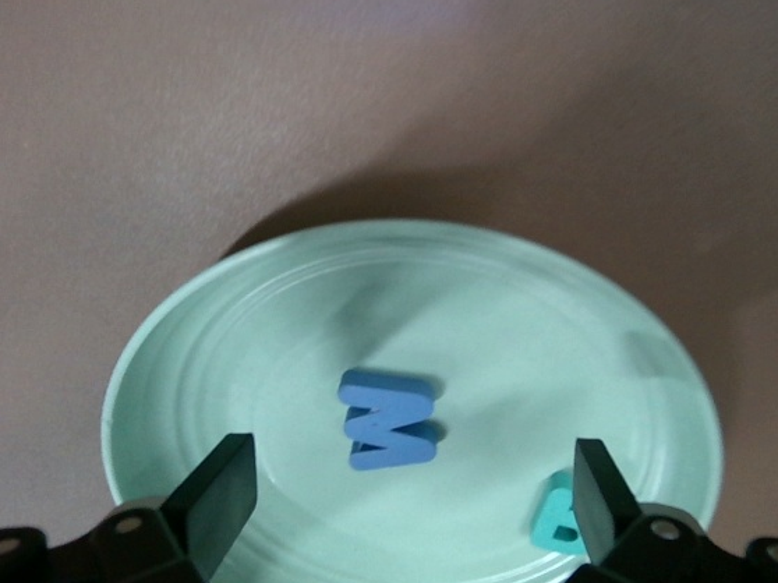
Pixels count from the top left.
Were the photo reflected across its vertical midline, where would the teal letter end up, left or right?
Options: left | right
left

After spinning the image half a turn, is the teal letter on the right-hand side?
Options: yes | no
no

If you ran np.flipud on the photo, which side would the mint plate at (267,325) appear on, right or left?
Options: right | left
left

